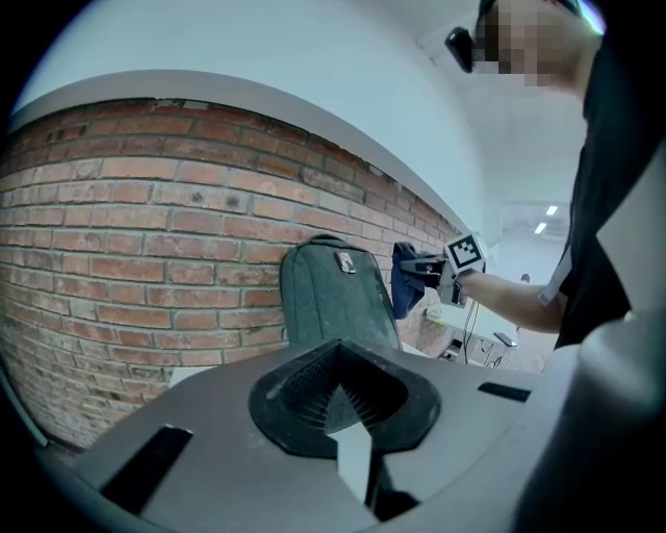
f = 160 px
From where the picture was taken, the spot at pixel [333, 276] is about 0.347 metres away.
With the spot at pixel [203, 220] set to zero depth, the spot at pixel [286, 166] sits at 0.083 metres.
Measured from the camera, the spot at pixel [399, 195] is 0.636 metres away.
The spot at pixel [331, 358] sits 0.095 metres from the camera.
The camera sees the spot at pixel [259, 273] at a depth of 0.373 metres.
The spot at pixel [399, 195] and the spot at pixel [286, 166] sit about 0.495 metres from each other.
